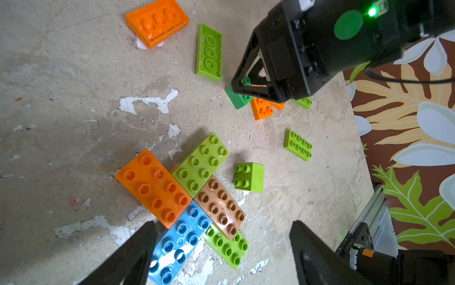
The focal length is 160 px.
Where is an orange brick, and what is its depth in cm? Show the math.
Pixel: (144, 176)
Edges: (130, 162), (181, 213)
Size in the image = √((181 − 130)² + (213 − 162)²) = 72 px
Physical size ≈ 6.3 cm
Distance from the camera = focal length × physical size ÷ size in the image = 160 × 6.3 ÷ 72 = 14.0 cm
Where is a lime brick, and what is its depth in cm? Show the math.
Pixel: (201, 163)
Edges: (181, 185), (223, 144)
Size in the image = √((223 − 181)² + (185 − 144)²) = 59 px
Physical size ≈ 6.2 cm
Distance from the camera = focal length × physical size ÷ size in the image = 160 × 6.2 ÷ 59 = 16.8 cm
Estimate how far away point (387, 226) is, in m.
0.484
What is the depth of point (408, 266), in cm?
25.7
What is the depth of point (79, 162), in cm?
13.1
